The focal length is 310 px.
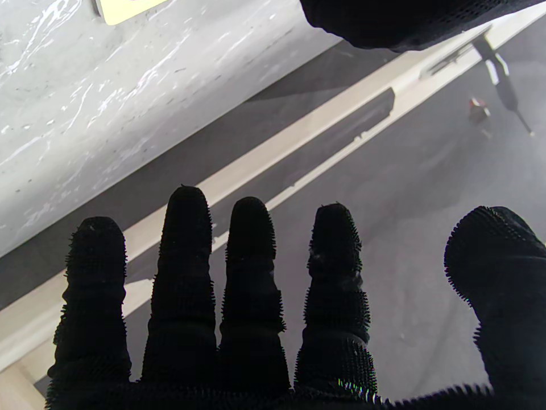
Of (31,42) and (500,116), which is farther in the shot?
(500,116)

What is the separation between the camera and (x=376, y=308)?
60.1cm

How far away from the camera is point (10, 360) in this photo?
1.160 feet

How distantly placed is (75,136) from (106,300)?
209mm

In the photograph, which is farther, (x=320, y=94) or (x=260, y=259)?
(x=320, y=94)

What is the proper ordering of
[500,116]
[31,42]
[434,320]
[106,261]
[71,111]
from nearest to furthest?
[106,261] < [31,42] < [71,111] < [434,320] < [500,116]

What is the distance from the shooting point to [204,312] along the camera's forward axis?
3.65 inches

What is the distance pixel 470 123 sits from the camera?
27.56 inches

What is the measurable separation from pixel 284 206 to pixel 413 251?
28.6 cm

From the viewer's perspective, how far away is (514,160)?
29.22 inches

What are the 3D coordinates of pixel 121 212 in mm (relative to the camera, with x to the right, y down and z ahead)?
(-220, 11, 435)

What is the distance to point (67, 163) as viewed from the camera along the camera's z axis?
27.6 cm

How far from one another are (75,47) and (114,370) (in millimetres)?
165

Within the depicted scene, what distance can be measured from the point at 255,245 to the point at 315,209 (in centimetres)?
46.1

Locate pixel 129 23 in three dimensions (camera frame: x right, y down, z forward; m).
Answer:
(-0.082, -0.104, 0.172)

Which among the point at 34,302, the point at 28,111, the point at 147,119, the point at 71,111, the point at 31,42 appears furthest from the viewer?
the point at 34,302

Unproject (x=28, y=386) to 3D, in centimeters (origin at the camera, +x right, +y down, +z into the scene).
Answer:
(-30.5, 22.6, 35.5)

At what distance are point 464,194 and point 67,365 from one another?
76.4 cm

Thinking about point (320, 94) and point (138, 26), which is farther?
point (320, 94)

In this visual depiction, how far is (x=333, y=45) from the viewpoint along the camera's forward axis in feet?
1.889

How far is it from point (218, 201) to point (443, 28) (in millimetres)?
385

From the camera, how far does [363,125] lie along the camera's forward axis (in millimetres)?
605

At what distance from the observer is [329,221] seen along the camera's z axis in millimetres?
121
